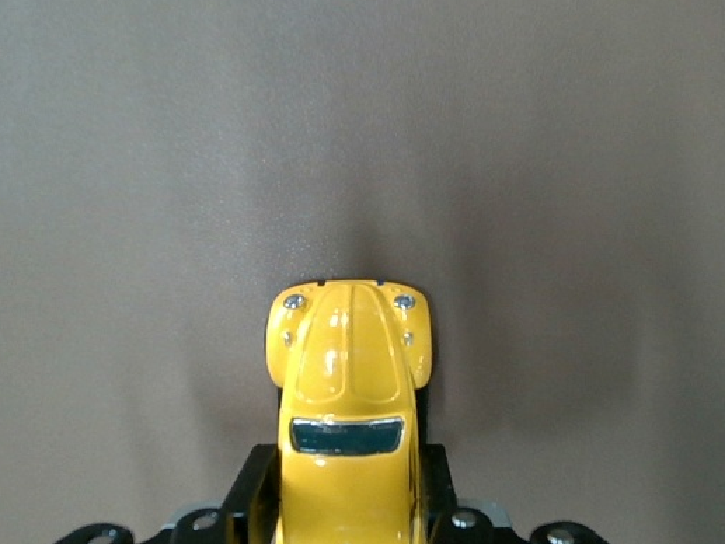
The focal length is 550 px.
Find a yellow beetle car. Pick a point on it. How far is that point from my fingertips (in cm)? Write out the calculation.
Where the fingertips would meet: pixel (347, 473), depth ~ 16.4 cm
Yellow beetle car: pixel (347, 342), depth ~ 14.3 cm
Ahead = object depth - fingertip depth = 14.3 - 16.4 = -2.1 cm
Right of the fingertips ~ 0.1 cm
Down from the fingertips ~ -4.3 cm
Distance = sqrt(ahead**2 + right**2 + down**2) = sqrt((-2.1)**2 + 0.1**2 + (-4.3)**2) = 4.8 cm
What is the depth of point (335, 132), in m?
0.16
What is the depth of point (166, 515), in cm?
17.4
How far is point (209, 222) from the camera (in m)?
0.17
